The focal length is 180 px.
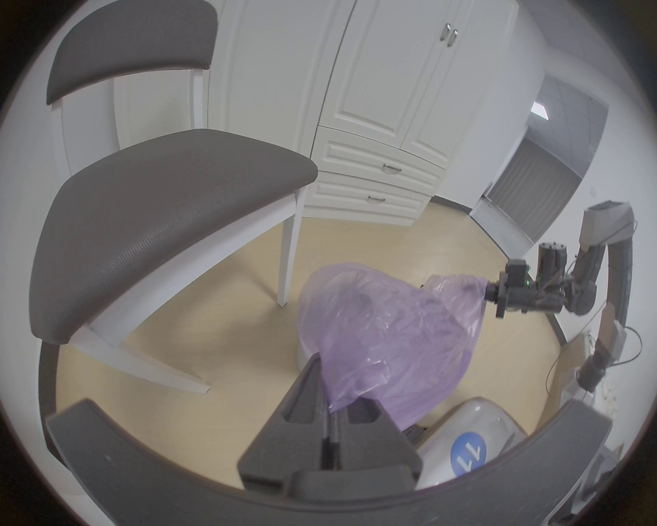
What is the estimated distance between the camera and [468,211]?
2.040m

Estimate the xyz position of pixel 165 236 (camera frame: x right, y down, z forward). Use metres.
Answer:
(-0.118, -0.020, 0.100)

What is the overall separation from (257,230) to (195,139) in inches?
9.09

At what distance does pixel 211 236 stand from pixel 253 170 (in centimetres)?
9.0

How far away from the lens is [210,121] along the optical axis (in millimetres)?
439

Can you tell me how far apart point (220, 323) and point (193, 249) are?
39.6cm

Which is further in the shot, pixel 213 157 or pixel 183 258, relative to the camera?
pixel 213 157

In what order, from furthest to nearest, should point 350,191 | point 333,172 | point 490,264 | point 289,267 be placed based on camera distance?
point 490,264 → point 350,191 → point 333,172 → point 289,267

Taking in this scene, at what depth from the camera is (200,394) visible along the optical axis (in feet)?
1.042

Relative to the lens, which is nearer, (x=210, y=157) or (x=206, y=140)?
(x=210, y=157)

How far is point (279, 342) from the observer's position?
0.473 metres

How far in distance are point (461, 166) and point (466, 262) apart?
114.2 centimetres

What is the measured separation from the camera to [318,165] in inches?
27.22

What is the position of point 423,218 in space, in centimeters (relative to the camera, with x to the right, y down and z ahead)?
(79.4, -37.8, 135.1)

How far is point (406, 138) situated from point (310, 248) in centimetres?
67.0

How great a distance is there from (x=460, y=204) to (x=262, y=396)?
2.665 m

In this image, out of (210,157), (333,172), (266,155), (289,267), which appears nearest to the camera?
(210,157)

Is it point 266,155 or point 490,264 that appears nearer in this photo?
point 266,155

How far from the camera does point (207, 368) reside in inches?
14.40

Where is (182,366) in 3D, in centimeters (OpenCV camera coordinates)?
(-38.2, 27.1, 34.3)

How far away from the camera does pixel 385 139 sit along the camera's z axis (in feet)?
2.152

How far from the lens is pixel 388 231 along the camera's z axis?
1.035 meters

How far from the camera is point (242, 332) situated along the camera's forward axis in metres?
0.459
